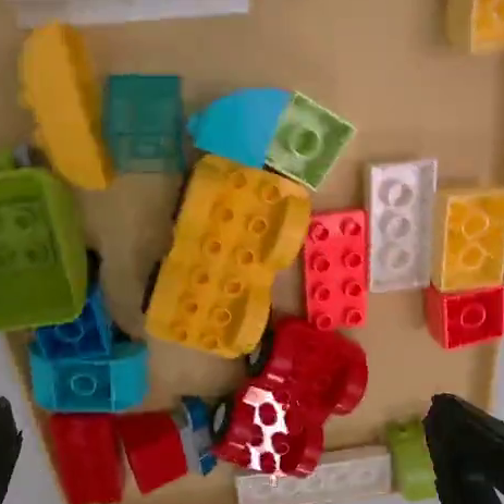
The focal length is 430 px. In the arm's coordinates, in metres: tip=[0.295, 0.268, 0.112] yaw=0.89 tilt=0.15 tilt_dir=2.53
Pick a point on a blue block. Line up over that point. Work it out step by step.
Blue block: at (235, 127)
Spot straight below the gripper: (225, 267)
Offset right in the image ~ 0.004 m
Offset up in the image ~ 0.063 m
Image right, in the arm's axes = (cos(yaw), sin(yaw)) = (cos(0.89), sin(0.89)) = (0.629, 0.777)
Image up, in the arm's axes = (-sin(yaw), cos(yaw)) = (-0.777, 0.629)
Move = offset right * image right + offset up * image up = 0.004 * (0.629, 0.777) + 0.063 * (-0.777, 0.629) = (-0.046, 0.043) m
Target = tip + move = (0.295, 0.268) + (-0.046, 0.043) = (0.249, 0.311) m
Length of the move = sqrt((-0.046)**2 + 0.043**2) = 0.063 m
Lined up before moving (within 0.02 m)? 0.063 >= 0.02, so no
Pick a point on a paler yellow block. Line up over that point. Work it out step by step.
Paler yellow block: at (242, 223)
Spot straight below the gripper: (225, 267)
Offset right in the image ~ 0.008 m
Offset up in the image ~ 0.021 m
Image right, in the arm's axes = (cos(yaw), sin(yaw)) = (cos(0.89), sin(0.89)) = (0.629, 0.777)
Image up, in the arm's axes = (-sin(yaw), cos(yaw)) = (-0.777, 0.629)
Move = offset right * image right + offset up * image up = 0.008 * (0.629, 0.777) + 0.021 * (-0.777, 0.629) = (-0.011, 0.019) m
Target = tip + move = (0.295, 0.268) + (-0.011, 0.019) = (0.284, 0.287) m
Length of the move = sqrt((-0.011)**2 + 0.019**2) = 0.022 m
Lined up before moving (within 0.02 m)? 0.022 >= 0.02, so no
